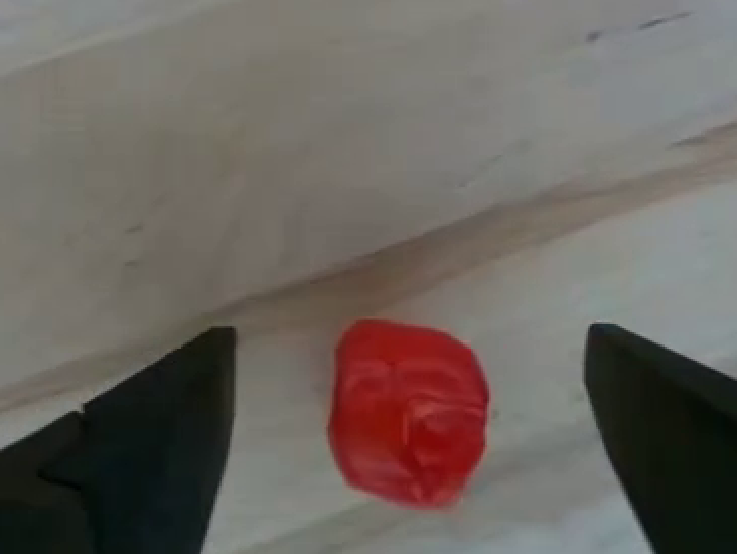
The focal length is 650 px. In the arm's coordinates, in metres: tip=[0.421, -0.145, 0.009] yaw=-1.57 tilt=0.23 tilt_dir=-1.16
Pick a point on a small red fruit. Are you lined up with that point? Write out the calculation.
Small red fruit: at (409, 409)
Spot straight below the gripper: (407, 347)
Gap right in the picture: about -0.005 m
Gap up in the picture: about -0.002 m
Picture right, in the arm's axes = (cos(yaw), sin(yaw)) = (cos(-1.57), sin(-1.57)) = (0.001, -1.000)
Picture up, in the arm's axes = (-sin(yaw), cos(yaw)) = (1.000, 0.001)
Move = gap right * picture right + gap up * picture up = -0.005 * (0.001, -1.000) + (-0.002) * (1.000, 0.001) = (-0.002, 0.005) m
Target = tip + move = (0.421, -0.145) + (-0.002, 0.005) = (0.419, -0.140) m
Length of the move = sqrt((-0.002)^2 + 0.005^2) = 0.005 m
Lined up (within 0.02 m)? 0.005 < 0.02, so yes
